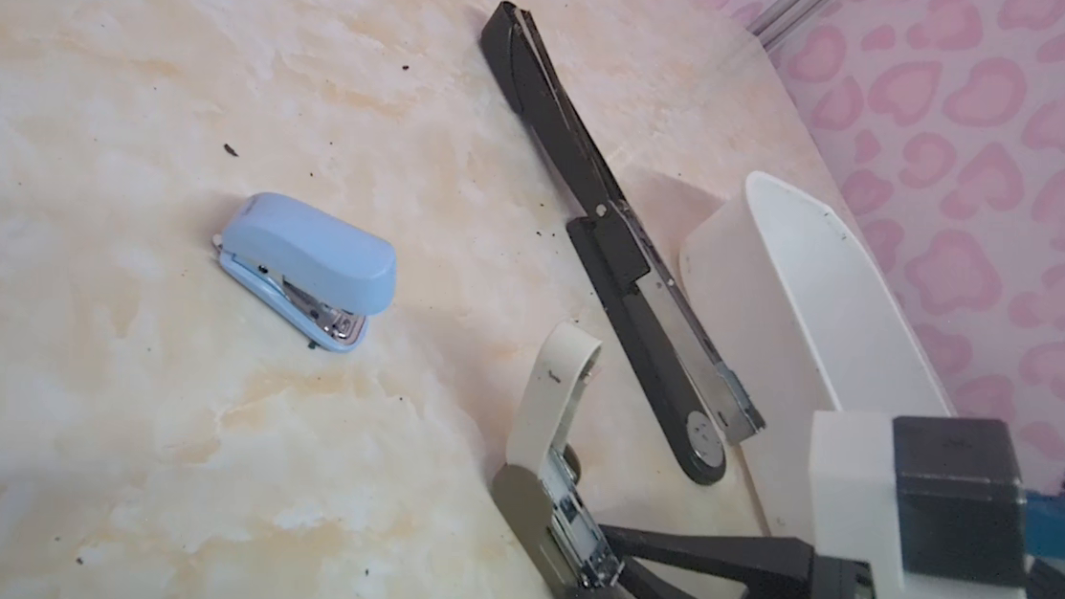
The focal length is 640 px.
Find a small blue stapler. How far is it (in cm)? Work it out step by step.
Position in the image: (310, 263)
Endpoints: (243, 204), (376, 313)
Apparent span = √((376 − 243)² + (313 − 204)²) = 172 px
Physical span ≈ 5.7 cm
Distance = focal length × physical span ÷ apparent span = 640 × 5.7 ÷ 172 = 21.2 cm
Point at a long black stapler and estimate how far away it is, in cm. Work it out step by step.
Position in the image: (706, 411)
Endpoints: (484, 28), (724, 446)
Apparent span = √((724 − 484)² + (446 − 28)²) = 482 px
Physical span ≈ 27.1 cm
Distance = focal length × physical span ÷ apparent span = 640 × 27.1 ÷ 482 = 36.0 cm
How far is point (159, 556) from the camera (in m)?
0.179
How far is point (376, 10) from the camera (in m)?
0.363
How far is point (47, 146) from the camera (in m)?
0.214
